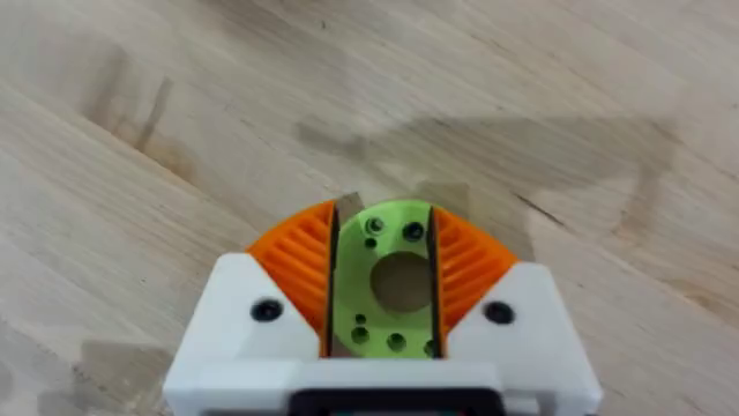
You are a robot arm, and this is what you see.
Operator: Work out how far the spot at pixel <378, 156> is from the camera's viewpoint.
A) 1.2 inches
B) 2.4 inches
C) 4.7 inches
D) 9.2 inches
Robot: D
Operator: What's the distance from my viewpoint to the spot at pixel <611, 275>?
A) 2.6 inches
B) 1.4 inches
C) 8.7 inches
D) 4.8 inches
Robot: C
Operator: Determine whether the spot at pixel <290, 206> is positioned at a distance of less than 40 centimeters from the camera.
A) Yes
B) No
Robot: A
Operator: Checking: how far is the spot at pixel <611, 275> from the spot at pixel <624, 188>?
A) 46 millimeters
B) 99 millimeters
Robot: A
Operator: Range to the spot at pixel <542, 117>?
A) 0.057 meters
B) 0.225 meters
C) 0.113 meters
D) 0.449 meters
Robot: B
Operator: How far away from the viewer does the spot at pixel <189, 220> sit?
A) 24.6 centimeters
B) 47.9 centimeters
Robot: A
